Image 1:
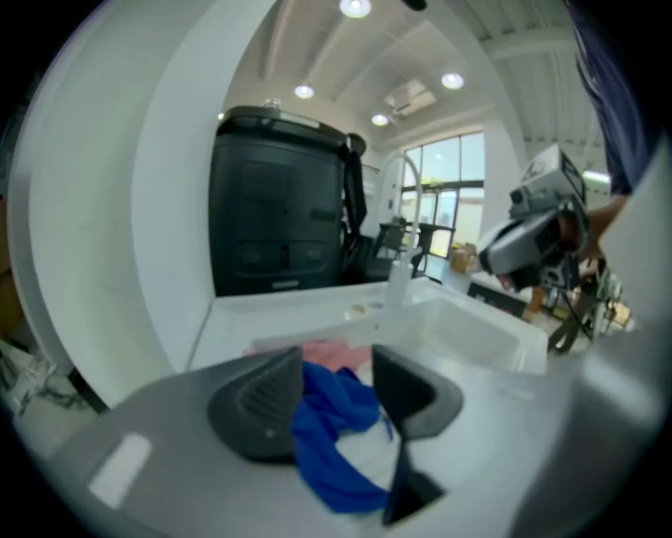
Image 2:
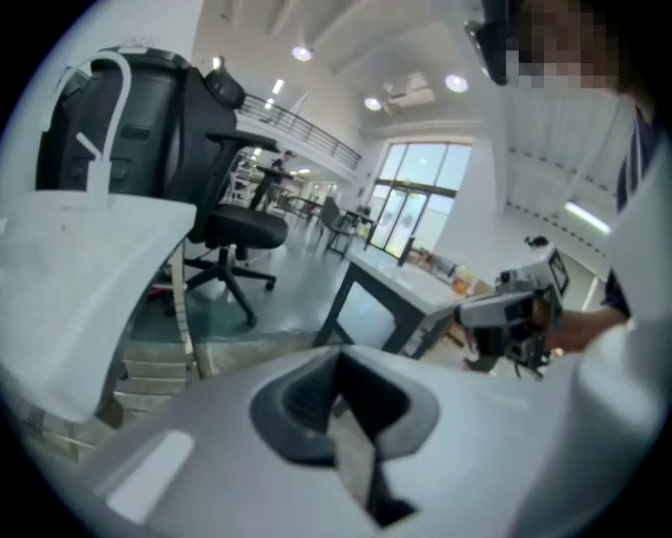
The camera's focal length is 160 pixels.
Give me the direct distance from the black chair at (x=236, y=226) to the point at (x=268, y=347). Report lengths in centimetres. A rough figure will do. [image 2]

55

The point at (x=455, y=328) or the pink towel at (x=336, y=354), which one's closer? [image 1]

pink towel at (x=336, y=354)

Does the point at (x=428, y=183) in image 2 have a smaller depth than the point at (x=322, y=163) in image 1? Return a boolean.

false

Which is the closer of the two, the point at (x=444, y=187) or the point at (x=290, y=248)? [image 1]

point at (x=290, y=248)

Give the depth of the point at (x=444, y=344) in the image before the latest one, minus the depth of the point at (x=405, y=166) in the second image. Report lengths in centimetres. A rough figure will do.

-420

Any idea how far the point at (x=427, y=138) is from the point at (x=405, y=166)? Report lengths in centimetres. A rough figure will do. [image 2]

123

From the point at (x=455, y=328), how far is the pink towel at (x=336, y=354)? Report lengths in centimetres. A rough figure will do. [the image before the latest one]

40

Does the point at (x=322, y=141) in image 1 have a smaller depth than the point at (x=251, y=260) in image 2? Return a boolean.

true

